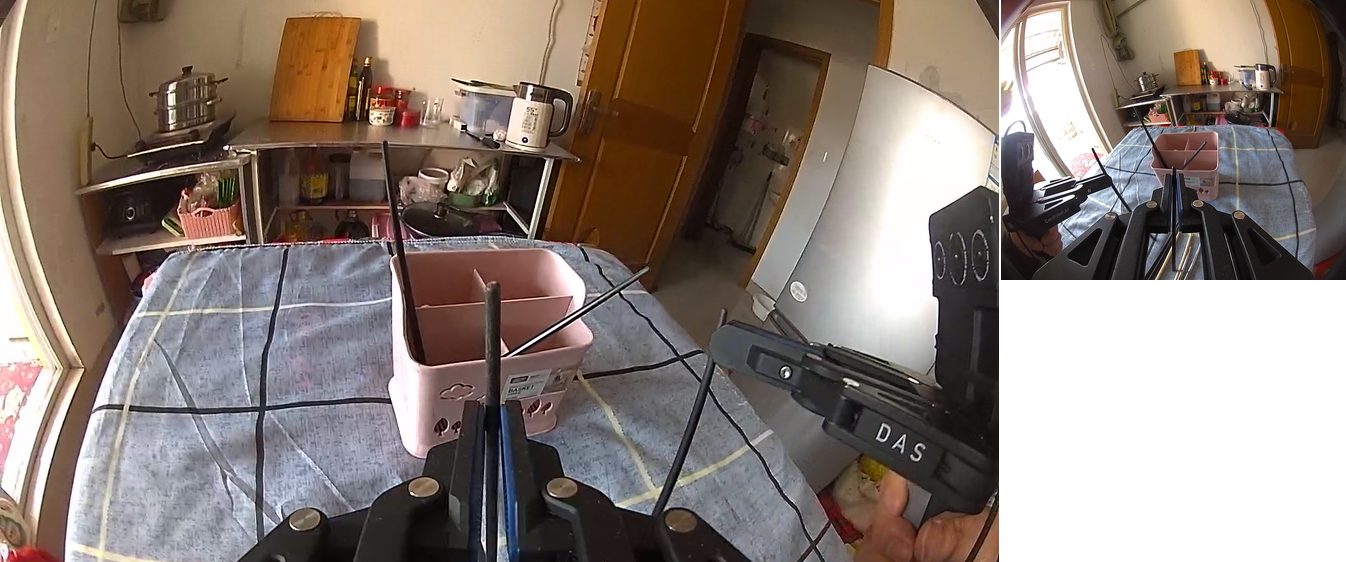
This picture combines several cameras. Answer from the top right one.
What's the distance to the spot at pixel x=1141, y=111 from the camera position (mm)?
1562mm
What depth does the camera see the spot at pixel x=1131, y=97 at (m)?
1.384m
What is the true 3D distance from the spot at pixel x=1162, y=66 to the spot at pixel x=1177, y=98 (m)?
0.534m
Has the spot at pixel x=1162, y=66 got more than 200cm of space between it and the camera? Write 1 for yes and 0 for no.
0
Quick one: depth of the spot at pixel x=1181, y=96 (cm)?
150.0cm
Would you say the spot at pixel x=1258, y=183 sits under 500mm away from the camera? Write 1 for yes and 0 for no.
1
